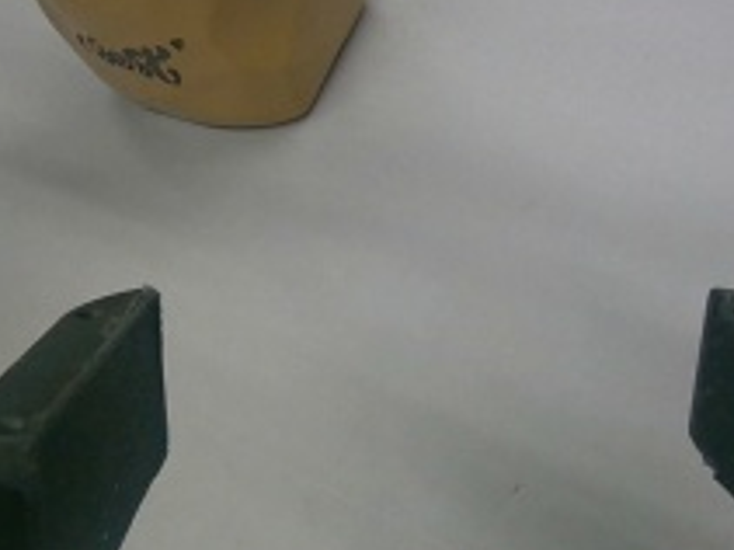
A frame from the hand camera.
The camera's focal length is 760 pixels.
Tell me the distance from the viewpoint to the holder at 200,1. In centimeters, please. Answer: Its depth is about 16.4 cm.
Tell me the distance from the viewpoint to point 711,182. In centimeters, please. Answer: Its depth is about 16.4 cm.
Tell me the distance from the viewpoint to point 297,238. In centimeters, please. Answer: Its depth is about 18.9 cm.
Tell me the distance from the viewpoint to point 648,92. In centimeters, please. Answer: Its depth is about 17.8 cm.
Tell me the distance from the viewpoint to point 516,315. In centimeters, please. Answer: Its depth is about 16.4 cm.
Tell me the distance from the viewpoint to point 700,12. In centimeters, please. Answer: Its depth is about 18.3 cm.
